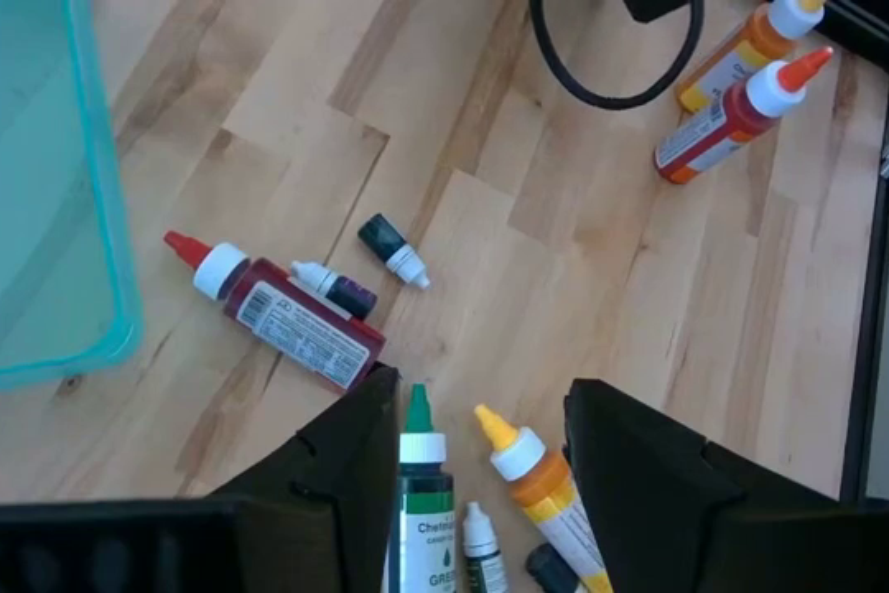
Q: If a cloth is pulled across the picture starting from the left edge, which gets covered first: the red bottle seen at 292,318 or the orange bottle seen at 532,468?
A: the red bottle
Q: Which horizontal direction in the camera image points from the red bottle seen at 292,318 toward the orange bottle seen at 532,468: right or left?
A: right
